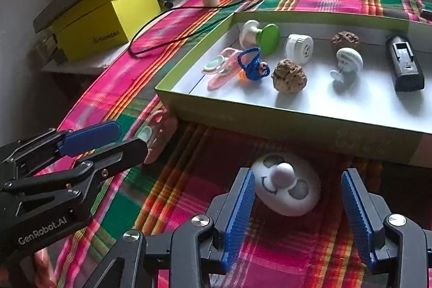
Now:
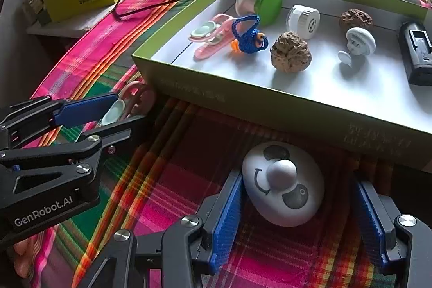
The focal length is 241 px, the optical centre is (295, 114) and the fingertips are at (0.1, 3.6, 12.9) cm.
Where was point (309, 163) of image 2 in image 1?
[307, 167]
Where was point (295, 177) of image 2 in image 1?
[294, 177]
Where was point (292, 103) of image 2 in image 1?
[291, 118]
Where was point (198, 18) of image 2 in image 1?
[209, 53]
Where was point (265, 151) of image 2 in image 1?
[265, 160]
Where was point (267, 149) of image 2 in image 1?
[267, 159]
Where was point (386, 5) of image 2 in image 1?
[371, 23]
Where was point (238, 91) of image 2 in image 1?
[246, 112]
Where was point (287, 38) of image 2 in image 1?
[284, 65]
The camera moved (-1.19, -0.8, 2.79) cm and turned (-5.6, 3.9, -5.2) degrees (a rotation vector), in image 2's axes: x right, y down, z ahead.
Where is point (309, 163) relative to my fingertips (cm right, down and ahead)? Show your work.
In image 1: (307, 167)
Lens distortion: small
With the camera's turn undone = (307, 167) rotated by (5.6, -3.9, 5.2) degrees = (287, 143)
Parallax in x = 287 - 309 = -22 px
Pixels from centre = 287 - 295 = -8 px
Depth = (focal length · move right - pixels from centre · move ahead) / parallax = (241 · (-1.19) - (-8) · 2.79) / (-22) = (-286.79 - (-22.32)) / (-22) = -264.47 / (-22) = 12.0 cm
Right of the camera = (x - centre x) · depth / focal length = (309 - 295) · 12.0 / 241 = 0.7 cm
Down from the camera = (y - centre y) · depth / focal length = (163 - 114) · 12.0 / 241 = 2.4 cm
Offset = (right, down, depth) - fingertips = (0.7, 2.4, 12.0) - (0.1, 3.6, 12.9) = (0.6, -1.2, -0.9) cm
Would the fingertips close on that exact spot? maybe
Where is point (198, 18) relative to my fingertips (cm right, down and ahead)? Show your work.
In image 1: (209, 53)
Lens distortion: too large to triangulate
Depth by eye ≈ 19.8 cm
Right of the camera ≈ -9.0 cm
Down from the camera ≈ -8.8 cm
Offset = (right, down, depth) - fingertips = (-9.0, -8.8, 19.8) - (0.1, 3.6, 12.9) = (-9.1, -12.4, 6.9) cm
Would the fingertips close on that exact spot? no
